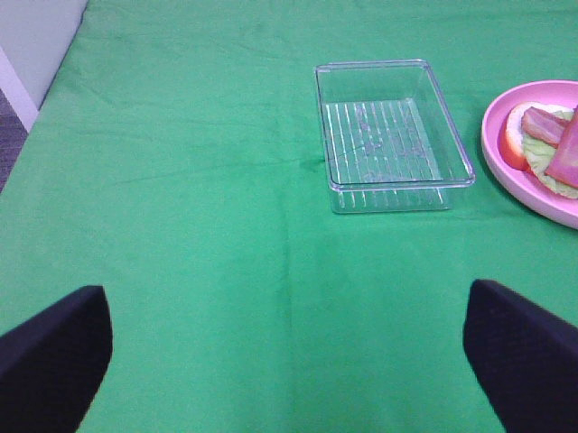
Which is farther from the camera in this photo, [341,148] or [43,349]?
[341,148]

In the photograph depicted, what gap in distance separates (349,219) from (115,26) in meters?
0.480

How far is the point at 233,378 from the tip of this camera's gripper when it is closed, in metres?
0.254

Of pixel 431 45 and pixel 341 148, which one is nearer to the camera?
pixel 341 148

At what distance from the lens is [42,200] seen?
461mm

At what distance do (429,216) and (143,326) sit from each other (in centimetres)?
28.4

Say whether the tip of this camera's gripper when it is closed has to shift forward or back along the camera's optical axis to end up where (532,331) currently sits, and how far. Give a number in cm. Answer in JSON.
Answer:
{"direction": "back", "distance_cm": 2.8}

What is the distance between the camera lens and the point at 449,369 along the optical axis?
34.9 centimetres

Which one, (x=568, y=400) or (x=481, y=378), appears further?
(x=481, y=378)

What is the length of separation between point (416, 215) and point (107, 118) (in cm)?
37.5

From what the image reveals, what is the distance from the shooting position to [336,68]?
52.4 centimetres

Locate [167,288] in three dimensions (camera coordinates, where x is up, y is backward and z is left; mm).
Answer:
(-81, -396, 106)

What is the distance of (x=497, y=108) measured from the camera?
501 millimetres

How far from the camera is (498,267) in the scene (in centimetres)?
40.5

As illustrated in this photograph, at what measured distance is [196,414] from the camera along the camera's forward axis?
1.087 ft

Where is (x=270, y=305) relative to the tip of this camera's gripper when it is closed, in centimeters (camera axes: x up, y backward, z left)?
(-6.2, -26.4, 1.4)

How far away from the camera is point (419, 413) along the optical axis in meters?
0.330

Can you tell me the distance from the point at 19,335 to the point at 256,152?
0.418 meters

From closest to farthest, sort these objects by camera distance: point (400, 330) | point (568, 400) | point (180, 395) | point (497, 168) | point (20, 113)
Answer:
point (568, 400) → point (180, 395) → point (400, 330) → point (497, 168) → point (20, 113)

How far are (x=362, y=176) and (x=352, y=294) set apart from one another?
5.48 inches

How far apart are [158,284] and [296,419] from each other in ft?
0.538

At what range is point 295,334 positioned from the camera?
1.209ft

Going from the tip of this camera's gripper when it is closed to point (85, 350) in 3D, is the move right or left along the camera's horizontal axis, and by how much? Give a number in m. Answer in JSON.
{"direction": "left", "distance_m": 0.048}

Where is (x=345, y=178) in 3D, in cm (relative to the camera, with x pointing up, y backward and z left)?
(2.0, -47.5, -6.2)

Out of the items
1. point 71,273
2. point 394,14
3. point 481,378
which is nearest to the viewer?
point 481,378

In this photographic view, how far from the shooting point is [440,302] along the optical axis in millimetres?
384

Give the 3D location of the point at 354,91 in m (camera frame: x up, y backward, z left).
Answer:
(0.129, -0.548, -0.083)
